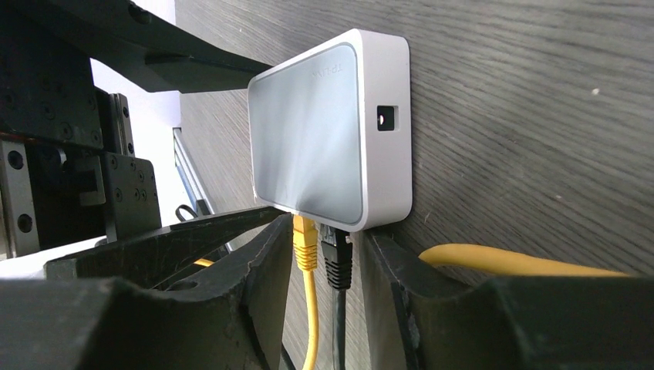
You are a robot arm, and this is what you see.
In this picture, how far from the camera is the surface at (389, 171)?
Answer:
4.5 inches.
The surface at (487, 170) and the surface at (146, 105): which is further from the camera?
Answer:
The surface at (146, 105).
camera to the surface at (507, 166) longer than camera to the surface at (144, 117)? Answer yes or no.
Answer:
No.
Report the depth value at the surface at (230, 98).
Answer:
11.7 inches.
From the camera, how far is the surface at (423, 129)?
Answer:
4.6 inches.
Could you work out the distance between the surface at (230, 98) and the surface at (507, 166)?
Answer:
10.0 inches.
